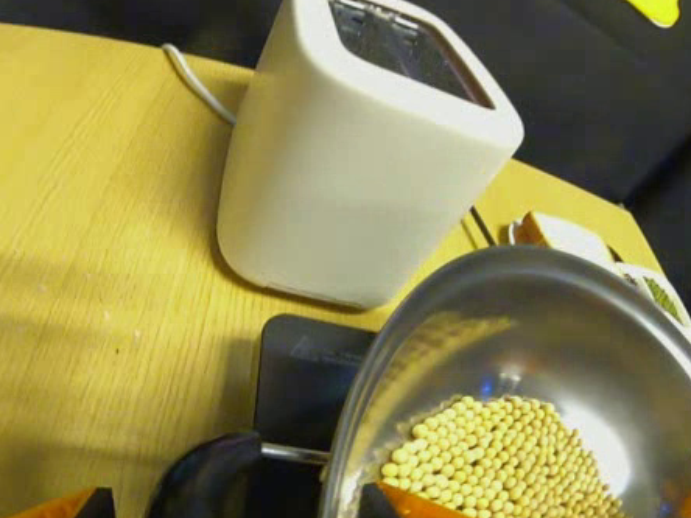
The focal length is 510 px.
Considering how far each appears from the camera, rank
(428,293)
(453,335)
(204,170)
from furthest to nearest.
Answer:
(204,170) → (453,335) → (428,293)

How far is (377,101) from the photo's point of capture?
19.6cm

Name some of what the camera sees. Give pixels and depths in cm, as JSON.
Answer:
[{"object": "toaster", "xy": [361, 153], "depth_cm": 21.6}]

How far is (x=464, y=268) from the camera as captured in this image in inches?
7.72

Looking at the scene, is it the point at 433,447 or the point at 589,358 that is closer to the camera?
the point at 433,447

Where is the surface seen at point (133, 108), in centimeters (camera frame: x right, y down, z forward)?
(-17.7, -15.1, 38.2)

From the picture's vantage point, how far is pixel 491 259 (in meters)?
0.208

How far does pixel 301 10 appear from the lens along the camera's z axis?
22.4cm

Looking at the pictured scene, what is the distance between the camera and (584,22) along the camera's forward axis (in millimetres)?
532

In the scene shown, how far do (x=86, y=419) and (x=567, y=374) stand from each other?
25.6 cm

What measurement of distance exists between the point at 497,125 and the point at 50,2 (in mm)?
532

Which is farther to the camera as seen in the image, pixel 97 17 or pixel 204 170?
pixel 97 17

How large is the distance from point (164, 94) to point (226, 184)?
18.6 centimetres

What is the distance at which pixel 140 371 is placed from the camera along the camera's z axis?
23.2cm

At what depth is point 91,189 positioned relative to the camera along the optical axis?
30.1cm

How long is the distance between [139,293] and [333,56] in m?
0.179

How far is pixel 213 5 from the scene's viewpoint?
1.579ft

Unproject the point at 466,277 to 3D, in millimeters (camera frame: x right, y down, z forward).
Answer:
(49, 8, 198)
